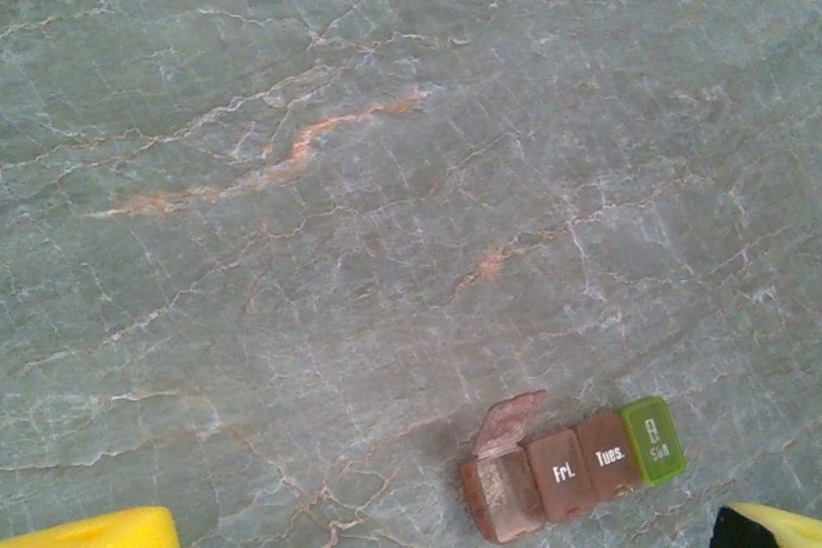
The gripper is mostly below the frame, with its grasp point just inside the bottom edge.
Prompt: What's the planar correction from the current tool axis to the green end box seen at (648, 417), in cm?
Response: Right 10.5 centimetres and down 8.6 centimetres.

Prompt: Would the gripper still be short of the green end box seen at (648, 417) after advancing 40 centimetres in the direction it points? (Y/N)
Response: N.

